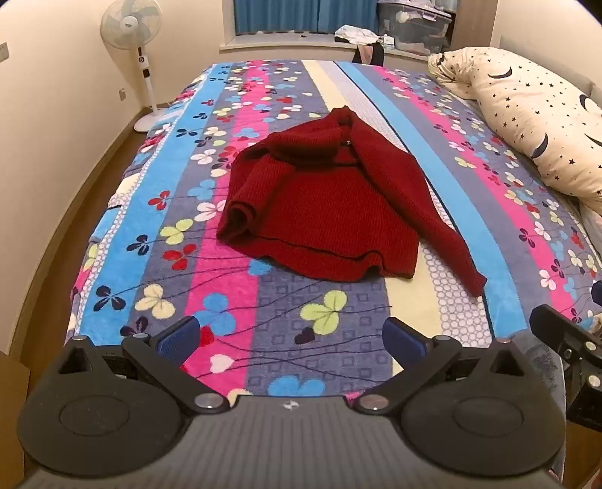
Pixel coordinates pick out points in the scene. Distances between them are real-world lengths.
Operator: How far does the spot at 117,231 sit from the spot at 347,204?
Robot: The distance is about 47.9 cm.
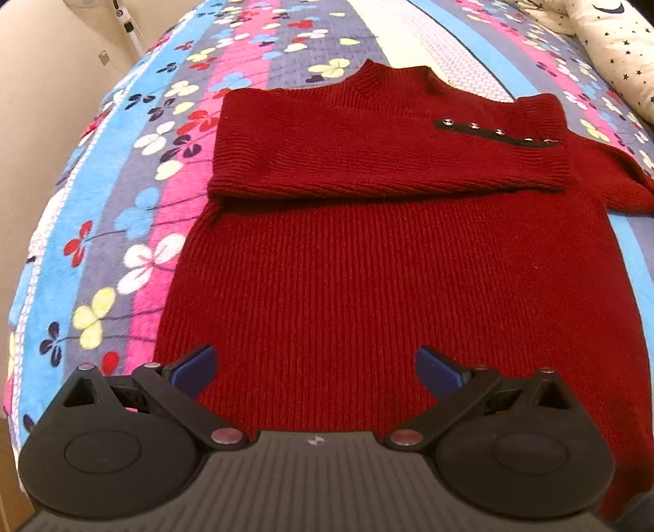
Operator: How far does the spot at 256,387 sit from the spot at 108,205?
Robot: The distance is about 30.5 cm.
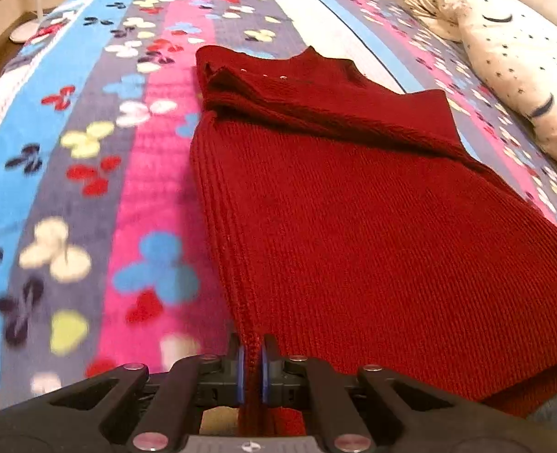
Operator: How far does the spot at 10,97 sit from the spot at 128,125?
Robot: The distance is about 21.9 cm.
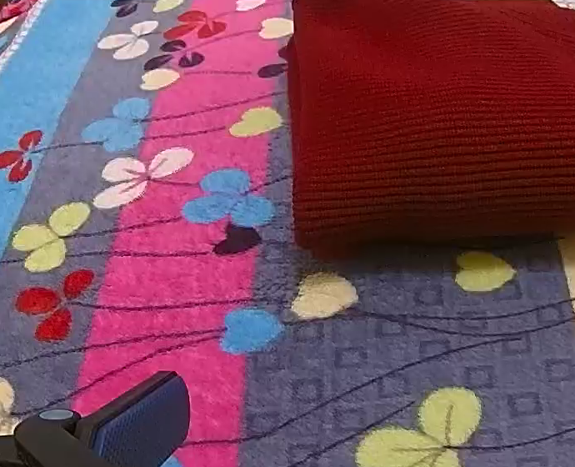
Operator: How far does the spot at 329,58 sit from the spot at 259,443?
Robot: The distance is about 26.3 cm.
